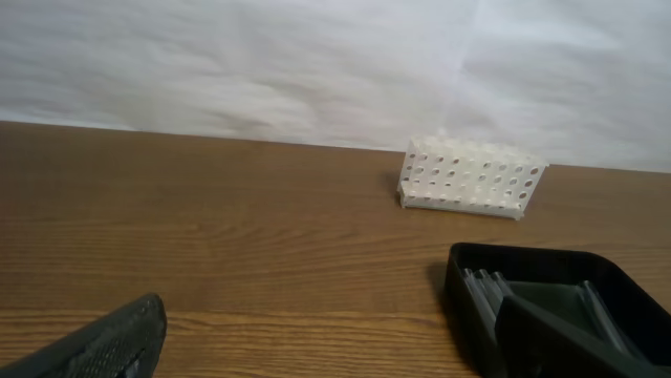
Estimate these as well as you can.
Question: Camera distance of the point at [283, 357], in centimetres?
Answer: 26.7 centimetres

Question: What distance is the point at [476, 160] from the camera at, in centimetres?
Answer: 46.7 centimetres

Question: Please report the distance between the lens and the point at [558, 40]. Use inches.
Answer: 22.6 inches

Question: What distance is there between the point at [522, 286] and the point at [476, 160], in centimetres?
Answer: 17.7 centimetres

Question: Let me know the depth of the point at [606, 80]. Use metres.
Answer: 0.617 metres

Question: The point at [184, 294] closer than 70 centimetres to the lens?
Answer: yes

